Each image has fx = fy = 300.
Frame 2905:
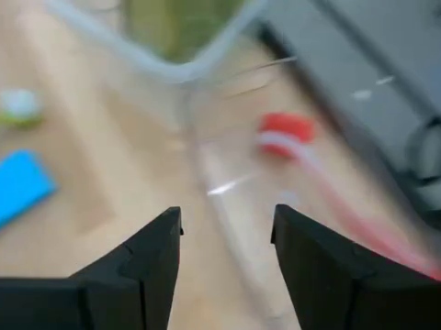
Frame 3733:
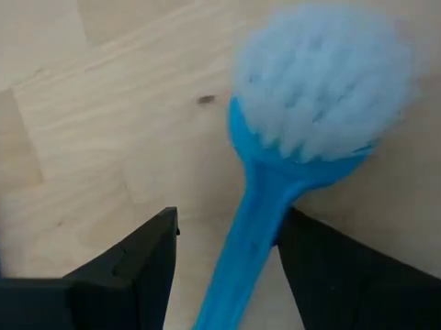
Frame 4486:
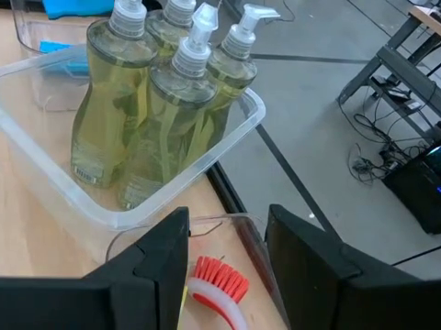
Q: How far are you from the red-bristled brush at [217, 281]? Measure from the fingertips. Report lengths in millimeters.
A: 243 mm
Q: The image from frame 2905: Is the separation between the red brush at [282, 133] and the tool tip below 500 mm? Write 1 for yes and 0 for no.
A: 1
